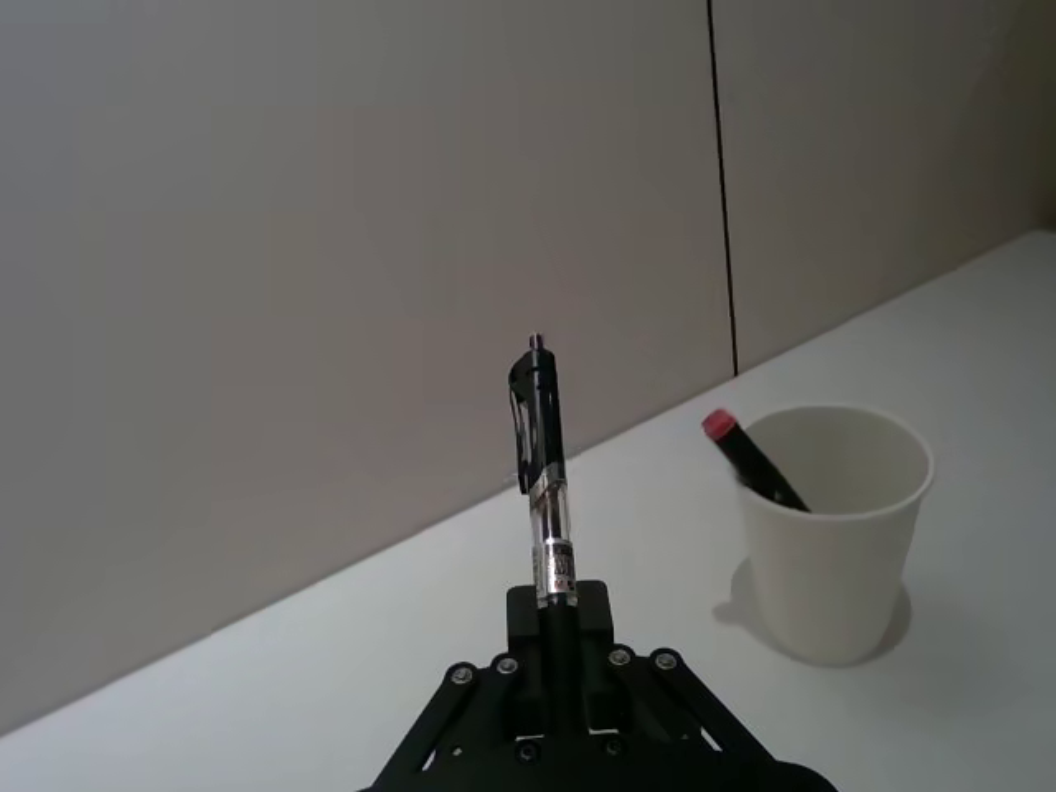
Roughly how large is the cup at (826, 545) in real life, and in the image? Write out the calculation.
Real span: about 13.0 cm
Opposite edges: (811, 661), (846, 406)
Span in the image = sqrt((846 - 811)^2 + (661 - 406)^2) = 257 px
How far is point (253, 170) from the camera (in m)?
0.353
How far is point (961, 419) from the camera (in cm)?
47.5
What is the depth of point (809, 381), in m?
0.556
